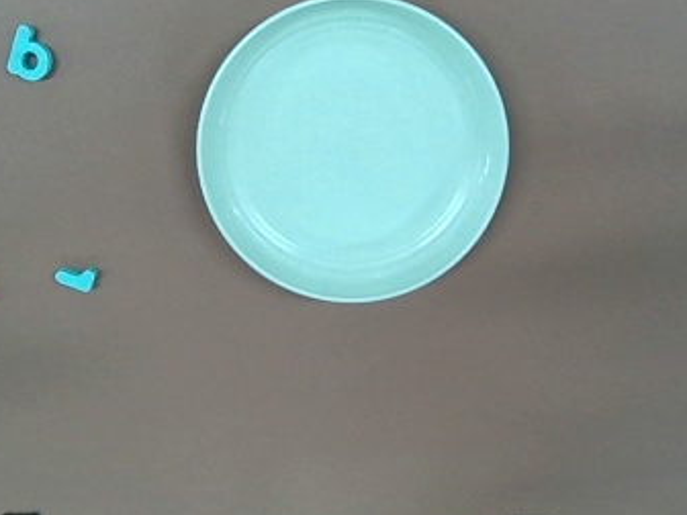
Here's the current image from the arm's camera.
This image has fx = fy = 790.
<question>What's the pale mint-green plate at [352, 148]'s width?</question>
<answer>0.198 metres</answer>
<question>From this vantage point, how far off is the pale mint-green plate at [352, 148]?</question>
<answer>0.525 metres</answer>
